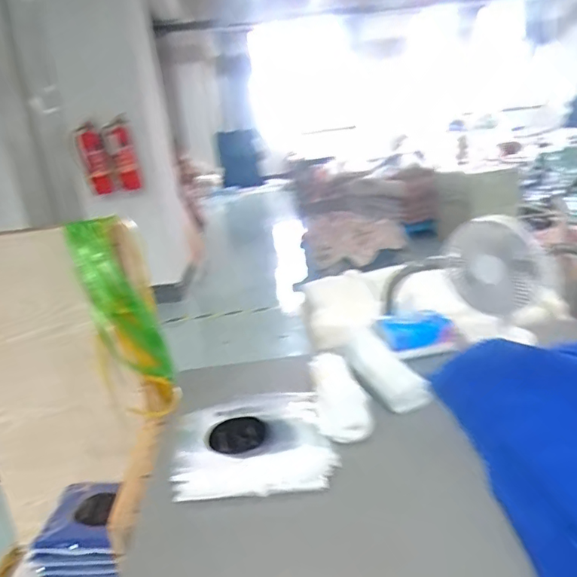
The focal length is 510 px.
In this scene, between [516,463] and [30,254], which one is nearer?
[516,463]

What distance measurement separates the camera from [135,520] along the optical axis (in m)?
0.672

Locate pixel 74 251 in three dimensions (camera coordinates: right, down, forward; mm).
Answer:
(-352, -61, 834)

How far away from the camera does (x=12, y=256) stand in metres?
0.790

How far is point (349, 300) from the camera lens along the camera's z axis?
4.858 feet

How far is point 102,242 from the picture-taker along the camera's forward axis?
0.809m

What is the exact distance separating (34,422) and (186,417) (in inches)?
11.16

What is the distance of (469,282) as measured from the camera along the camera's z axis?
951 mm

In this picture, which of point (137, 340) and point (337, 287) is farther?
point (337, 287)

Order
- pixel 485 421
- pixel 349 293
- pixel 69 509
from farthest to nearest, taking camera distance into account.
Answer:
1. pixel 349 293
2. pixel 69 509
3. pixel 485 421

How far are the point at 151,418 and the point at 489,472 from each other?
537mm

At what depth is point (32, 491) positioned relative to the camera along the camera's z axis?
3.113 ft

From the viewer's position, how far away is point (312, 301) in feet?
5.016

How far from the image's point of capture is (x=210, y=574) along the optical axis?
25.95 inches

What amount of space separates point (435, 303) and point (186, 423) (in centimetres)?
57.8

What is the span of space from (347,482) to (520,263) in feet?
1.580

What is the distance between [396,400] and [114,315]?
47.3 cm

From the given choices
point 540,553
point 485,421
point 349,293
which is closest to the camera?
point 540,553

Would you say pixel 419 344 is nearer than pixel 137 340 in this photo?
No

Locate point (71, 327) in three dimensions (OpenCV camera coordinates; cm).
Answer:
(-37.2, 6.7, 86.6)

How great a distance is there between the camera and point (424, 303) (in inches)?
42.35

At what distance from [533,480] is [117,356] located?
2.112ft

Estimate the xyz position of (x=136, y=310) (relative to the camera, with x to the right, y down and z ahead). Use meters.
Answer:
(-0.243, 0.036, 0.808)
